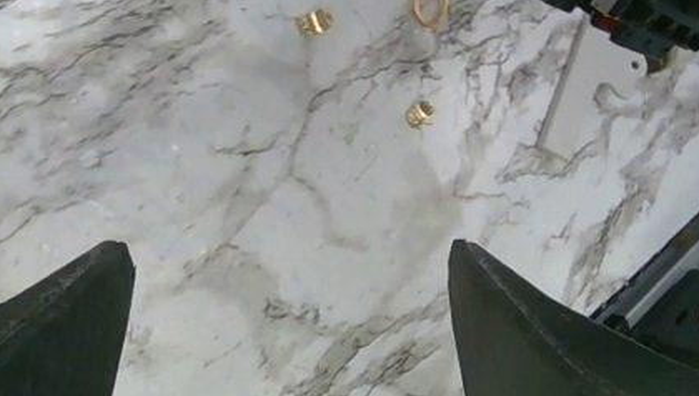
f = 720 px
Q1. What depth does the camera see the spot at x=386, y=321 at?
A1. roughly 34.9 centimetres

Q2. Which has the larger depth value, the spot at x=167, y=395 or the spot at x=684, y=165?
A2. the spot at x=684, y=165

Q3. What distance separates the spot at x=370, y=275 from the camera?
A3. roughly 34.1 centimetres

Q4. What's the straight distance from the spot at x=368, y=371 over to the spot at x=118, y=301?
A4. roughly 22.3 centimetres

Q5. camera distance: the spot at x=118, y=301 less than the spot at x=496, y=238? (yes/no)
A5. yes

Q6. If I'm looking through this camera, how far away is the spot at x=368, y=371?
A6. roughly 34.4 centimetres

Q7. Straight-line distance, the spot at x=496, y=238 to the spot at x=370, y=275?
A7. roughly 8.8 centimetres

